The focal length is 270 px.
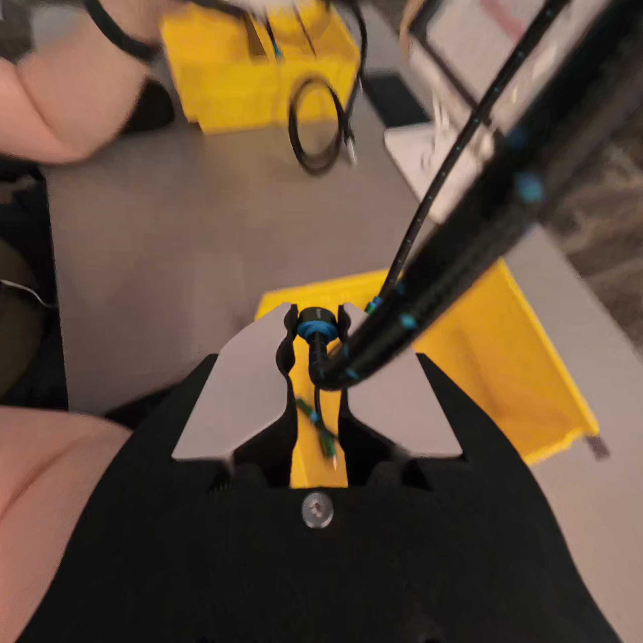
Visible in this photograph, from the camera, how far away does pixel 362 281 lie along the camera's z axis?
0.941 feet

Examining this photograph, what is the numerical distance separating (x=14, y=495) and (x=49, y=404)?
10.77 inches

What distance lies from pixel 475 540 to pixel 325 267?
0.378 m

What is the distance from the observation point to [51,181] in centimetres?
39.2

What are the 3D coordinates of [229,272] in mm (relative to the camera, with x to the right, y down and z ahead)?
(-130, -69, 380)

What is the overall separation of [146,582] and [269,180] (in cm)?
49.7

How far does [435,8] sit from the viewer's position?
0.369 m

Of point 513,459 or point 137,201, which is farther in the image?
point 137,201

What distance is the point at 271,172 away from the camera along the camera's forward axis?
1.499ft

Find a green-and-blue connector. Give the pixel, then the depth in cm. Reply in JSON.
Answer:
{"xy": [322, 431], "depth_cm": 31.2}

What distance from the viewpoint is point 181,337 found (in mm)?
339

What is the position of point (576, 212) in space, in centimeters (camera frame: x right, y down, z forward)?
(154.3, -66.2, 163.4)

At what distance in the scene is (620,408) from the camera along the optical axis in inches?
15.20

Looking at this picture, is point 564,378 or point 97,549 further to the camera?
point 564,378

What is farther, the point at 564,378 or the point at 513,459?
the point at 564,378

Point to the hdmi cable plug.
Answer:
(316, 318)

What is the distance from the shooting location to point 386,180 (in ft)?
1.599

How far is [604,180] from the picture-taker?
1.794 m

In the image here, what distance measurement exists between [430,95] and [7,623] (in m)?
0.934
